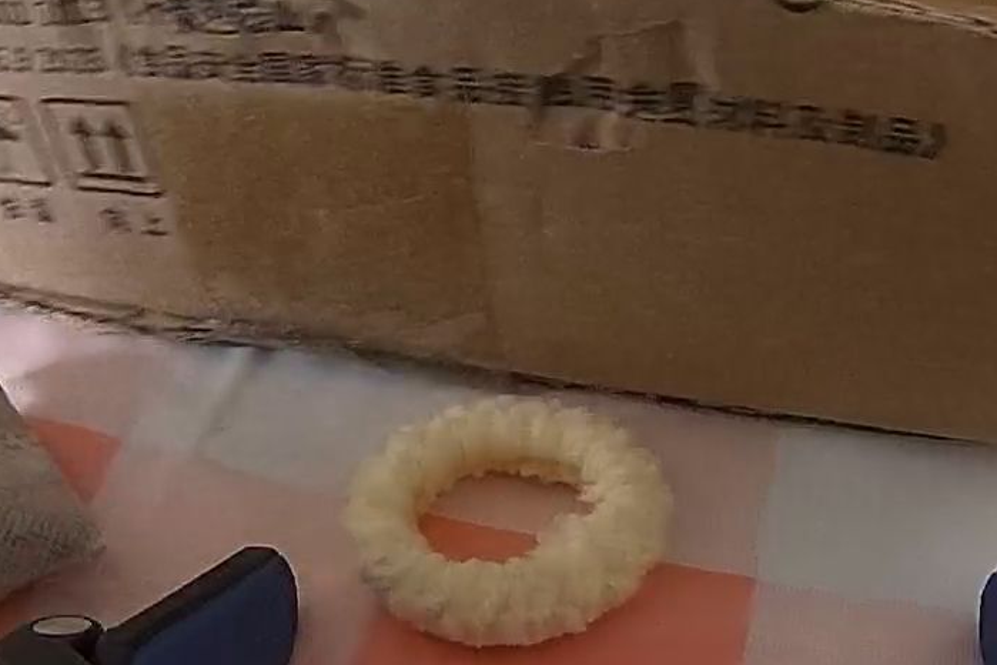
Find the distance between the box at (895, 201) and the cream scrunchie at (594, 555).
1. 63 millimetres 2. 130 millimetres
1

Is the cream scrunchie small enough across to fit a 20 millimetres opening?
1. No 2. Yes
1

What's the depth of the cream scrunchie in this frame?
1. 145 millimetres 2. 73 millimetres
1

